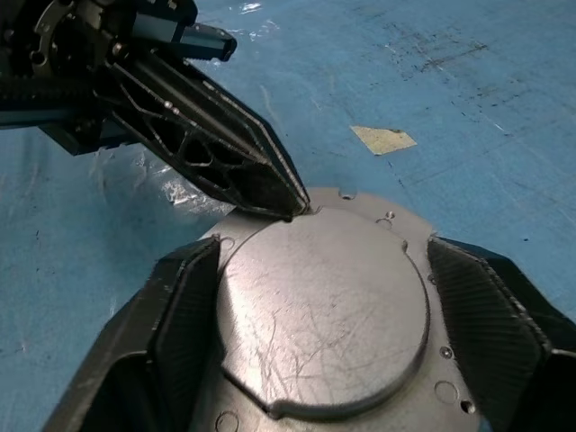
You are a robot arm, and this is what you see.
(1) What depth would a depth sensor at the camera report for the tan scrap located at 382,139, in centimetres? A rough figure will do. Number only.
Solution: 19
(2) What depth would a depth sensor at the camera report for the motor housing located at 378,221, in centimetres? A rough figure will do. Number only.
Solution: 11
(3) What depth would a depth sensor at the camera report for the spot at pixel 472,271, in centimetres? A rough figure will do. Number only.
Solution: 8
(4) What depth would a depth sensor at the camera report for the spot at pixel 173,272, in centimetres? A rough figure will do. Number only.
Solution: 8
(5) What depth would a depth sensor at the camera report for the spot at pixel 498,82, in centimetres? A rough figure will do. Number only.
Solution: 21
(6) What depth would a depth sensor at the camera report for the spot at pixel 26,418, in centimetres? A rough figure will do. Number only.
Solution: 12
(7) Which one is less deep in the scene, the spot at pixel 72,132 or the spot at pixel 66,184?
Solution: spot at pixel 72,132
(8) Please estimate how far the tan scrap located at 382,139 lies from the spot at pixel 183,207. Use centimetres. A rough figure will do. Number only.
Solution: 11
